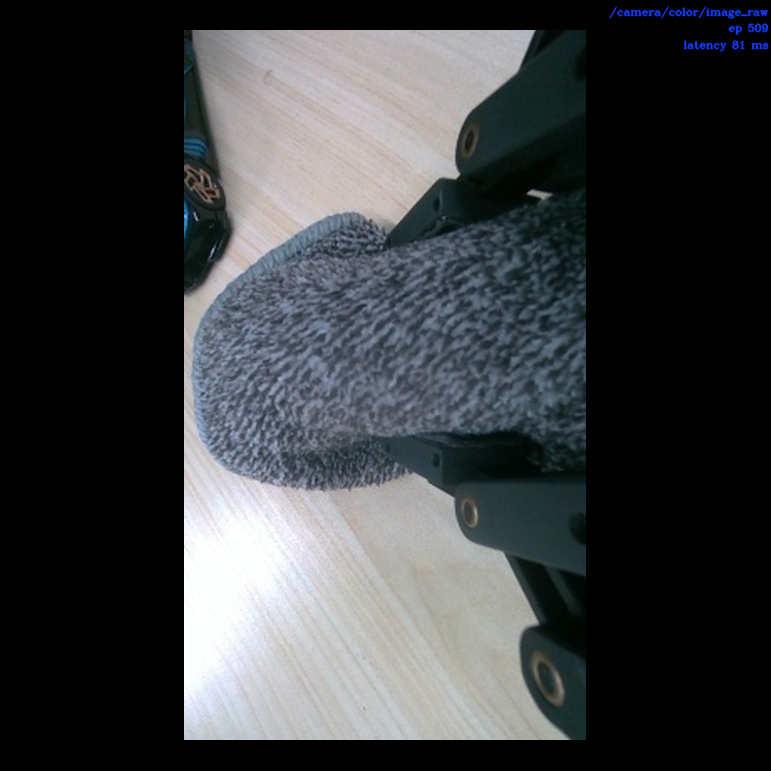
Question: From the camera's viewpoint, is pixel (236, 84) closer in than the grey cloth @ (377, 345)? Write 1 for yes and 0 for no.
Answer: 0

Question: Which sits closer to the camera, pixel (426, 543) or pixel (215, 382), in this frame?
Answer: Pixel (215, 382).

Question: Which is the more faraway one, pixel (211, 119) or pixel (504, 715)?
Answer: Pixel (211, 119).

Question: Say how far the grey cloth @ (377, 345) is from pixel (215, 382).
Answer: 4.5 cm.

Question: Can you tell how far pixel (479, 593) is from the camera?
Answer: 10.8 cm.

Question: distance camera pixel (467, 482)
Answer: 6.9 cm.

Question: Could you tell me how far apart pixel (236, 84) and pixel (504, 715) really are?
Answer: 25.4 cm.

